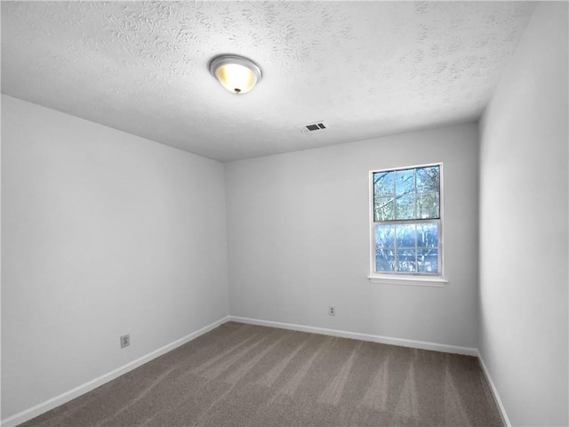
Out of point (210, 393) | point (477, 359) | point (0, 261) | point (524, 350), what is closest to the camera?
point (524, 350)

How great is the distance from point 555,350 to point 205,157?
4.09 meters

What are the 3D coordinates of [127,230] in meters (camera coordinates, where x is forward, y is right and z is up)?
(3.03, -1.76, -0.19)

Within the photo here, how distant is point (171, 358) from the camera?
3209 mm

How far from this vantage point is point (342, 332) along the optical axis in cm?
367

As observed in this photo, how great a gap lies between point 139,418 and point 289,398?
1.23m

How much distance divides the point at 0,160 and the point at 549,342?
370cm

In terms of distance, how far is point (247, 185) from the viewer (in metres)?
4.36

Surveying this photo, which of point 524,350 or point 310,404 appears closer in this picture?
point 524,350

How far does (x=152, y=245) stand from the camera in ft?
10.8

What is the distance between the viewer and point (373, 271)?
11.7ft

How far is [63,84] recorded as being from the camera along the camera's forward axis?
204cm

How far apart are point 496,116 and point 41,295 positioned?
4.03 m

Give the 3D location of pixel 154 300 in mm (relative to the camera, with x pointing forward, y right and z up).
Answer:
(3283, -1580, -1052)

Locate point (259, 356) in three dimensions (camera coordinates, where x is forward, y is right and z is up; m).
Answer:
(3.18, -0.30, -1.68)

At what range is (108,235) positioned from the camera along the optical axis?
9.32 feet

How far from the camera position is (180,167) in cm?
373

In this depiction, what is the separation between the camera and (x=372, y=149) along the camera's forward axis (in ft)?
11.5

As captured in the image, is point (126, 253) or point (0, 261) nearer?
point (0, 261)

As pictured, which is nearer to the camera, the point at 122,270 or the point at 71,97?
the point at 71,97

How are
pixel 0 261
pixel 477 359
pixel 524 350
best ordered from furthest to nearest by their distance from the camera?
pixel 477 359 → pixel 0 261 → pixel 524 350

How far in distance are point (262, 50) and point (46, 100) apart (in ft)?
6.39

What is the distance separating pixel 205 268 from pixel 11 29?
10.5ft
